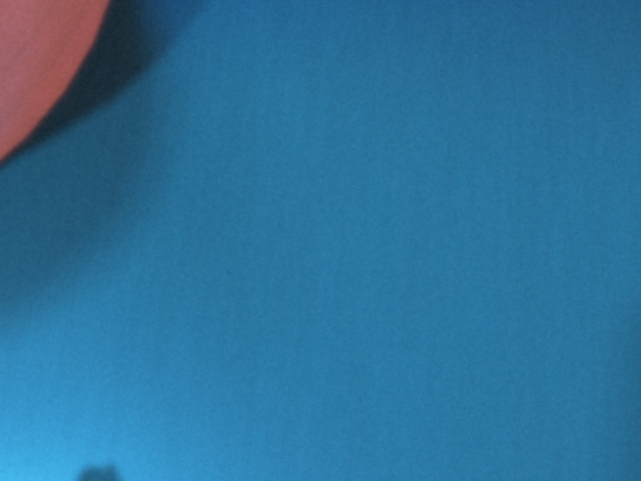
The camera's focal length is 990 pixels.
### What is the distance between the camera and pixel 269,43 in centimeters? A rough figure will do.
14

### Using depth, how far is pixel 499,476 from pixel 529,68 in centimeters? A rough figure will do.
5

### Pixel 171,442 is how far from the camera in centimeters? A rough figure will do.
12

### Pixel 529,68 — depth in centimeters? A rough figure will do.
14

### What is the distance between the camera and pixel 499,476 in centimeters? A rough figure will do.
12

